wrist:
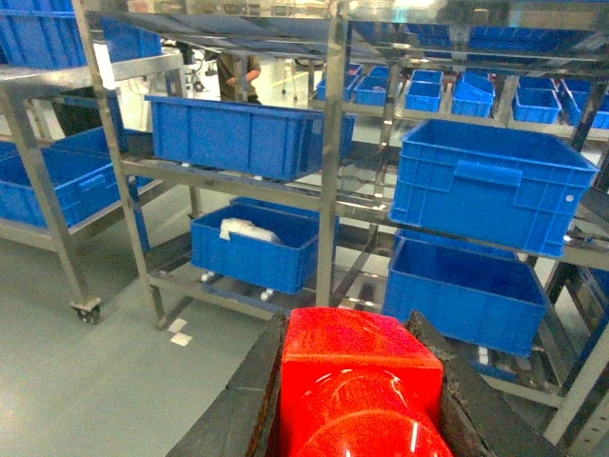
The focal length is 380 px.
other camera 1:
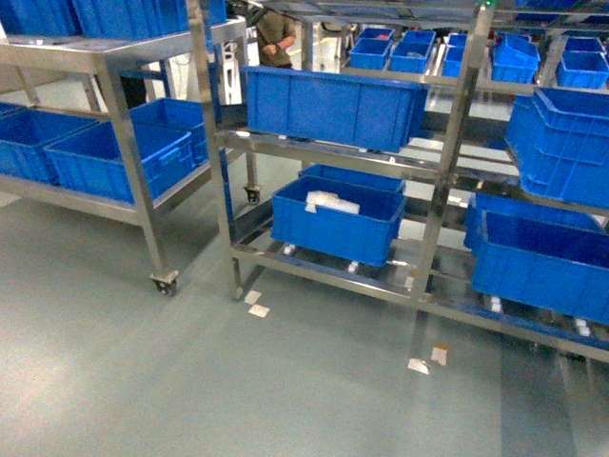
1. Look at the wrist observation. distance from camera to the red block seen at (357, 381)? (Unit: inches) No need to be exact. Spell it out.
Three inches
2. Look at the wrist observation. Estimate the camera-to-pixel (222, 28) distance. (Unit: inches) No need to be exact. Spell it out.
Thirty-nine inches
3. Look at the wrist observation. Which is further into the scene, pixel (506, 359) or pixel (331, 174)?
Pixel (506, 359)
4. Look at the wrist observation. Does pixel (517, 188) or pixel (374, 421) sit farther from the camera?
Pixel (517, 188)
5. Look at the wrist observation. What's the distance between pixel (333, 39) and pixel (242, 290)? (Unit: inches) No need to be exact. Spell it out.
Thirty-five inches
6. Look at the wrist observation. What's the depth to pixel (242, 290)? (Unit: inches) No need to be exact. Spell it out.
Fifty-four inches
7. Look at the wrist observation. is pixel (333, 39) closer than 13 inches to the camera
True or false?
False
